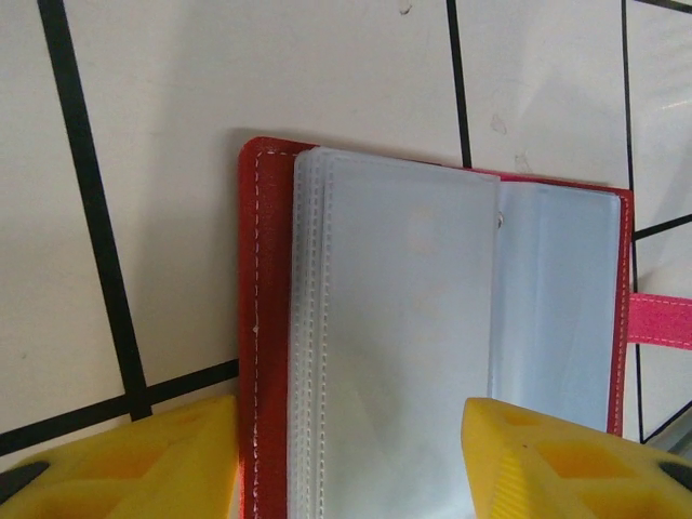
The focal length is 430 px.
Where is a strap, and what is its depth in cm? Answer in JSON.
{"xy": [660, 318], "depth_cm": 17.7}
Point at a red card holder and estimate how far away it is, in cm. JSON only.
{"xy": [265, 161], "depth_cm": 8.8}
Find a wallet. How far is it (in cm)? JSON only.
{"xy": [409, 289], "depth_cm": 10.3}
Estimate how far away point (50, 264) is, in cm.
7.6
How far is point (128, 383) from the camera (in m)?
0.083
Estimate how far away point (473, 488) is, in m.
0.089
